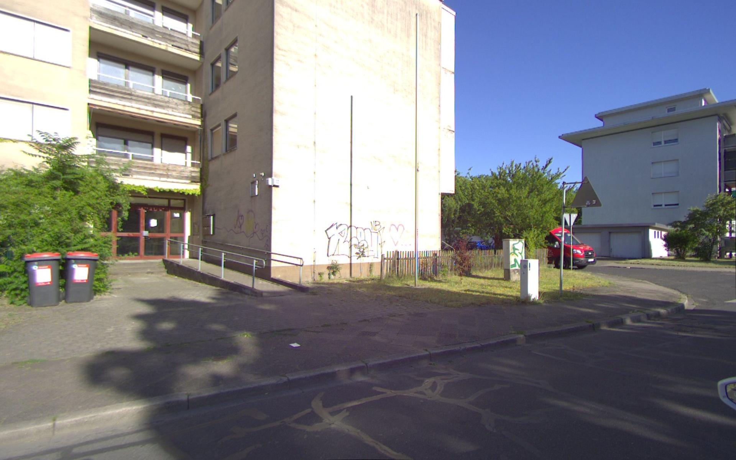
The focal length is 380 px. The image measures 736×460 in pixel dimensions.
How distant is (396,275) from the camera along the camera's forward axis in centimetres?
1193

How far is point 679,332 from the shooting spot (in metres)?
6.62

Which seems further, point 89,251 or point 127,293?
point 127,293

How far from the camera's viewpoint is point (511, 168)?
64.8 ft

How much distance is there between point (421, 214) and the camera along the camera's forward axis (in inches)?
651

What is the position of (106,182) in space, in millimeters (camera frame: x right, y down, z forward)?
(-7500, -1379, 10722)

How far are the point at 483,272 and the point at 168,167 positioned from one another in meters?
13.7

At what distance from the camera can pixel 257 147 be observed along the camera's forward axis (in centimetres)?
1239

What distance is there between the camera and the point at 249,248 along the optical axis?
12796mm

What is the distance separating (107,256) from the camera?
363 inches

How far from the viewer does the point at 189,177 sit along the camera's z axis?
16.5 metres

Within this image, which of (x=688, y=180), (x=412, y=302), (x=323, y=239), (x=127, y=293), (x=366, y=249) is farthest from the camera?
(x=688, y=180)

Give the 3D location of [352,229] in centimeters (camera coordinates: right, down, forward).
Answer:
(-67, -12, 1396)

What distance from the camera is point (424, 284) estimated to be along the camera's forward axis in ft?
38.0

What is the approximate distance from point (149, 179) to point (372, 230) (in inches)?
369

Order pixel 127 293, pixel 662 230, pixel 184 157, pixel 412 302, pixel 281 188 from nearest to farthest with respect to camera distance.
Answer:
pixel 412 302
pixel 127 293
pixel 281 188
pixel 184 157
pixel 662 230

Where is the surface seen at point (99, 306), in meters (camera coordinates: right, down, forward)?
(-5.55, 1.45, 7.72)

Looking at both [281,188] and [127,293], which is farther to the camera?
[281,188]

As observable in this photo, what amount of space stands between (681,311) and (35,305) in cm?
1400

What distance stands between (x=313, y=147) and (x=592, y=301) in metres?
9.29

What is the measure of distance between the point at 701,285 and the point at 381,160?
12.1 meters

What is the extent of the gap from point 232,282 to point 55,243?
3925mm

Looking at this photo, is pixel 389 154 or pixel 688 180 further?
pixel 688 180
